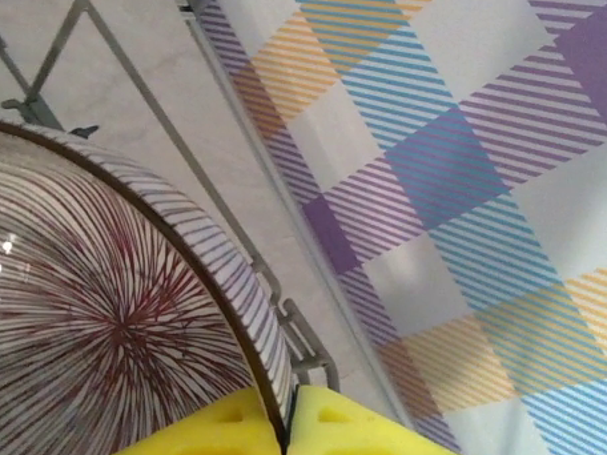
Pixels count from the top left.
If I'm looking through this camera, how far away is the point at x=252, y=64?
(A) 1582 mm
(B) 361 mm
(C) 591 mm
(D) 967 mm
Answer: C
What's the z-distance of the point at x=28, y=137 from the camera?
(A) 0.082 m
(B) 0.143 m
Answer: A
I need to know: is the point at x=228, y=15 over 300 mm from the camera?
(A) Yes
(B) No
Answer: A
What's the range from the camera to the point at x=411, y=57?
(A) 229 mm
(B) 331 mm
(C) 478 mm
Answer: C
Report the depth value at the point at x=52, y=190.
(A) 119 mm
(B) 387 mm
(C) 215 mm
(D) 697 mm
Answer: A
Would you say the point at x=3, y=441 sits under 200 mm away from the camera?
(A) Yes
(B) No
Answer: A
